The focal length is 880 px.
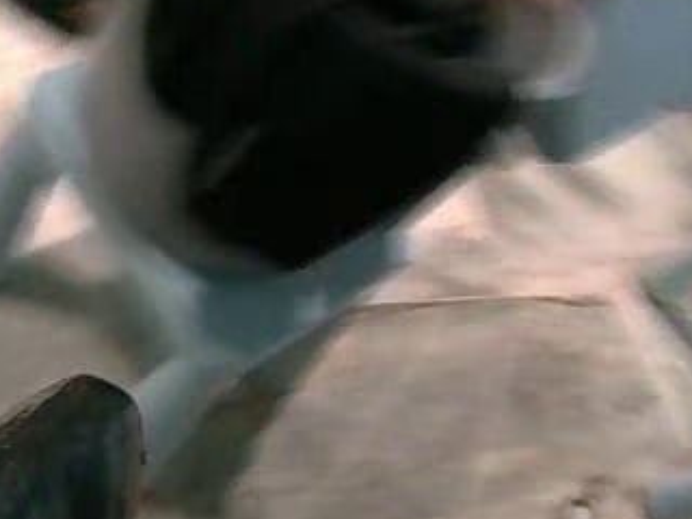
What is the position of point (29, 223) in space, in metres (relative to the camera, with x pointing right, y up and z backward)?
(-0.300, 0.032, -0.840)

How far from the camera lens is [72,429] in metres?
0.081

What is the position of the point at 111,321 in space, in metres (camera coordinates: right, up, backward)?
(-0.256, -0.069, -0.956)

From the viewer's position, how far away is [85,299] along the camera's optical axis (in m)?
0.954

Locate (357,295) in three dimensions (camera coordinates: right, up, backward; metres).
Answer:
(0.011, -0.034, -0.795)

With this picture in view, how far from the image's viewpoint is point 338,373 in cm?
110.5

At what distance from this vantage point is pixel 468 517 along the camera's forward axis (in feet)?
3.613

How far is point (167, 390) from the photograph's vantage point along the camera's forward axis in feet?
2.446

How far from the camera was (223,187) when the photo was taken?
509 mm

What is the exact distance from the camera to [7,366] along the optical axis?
876 millimetres

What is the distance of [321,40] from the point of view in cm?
46.3

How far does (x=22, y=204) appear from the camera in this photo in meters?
0.818
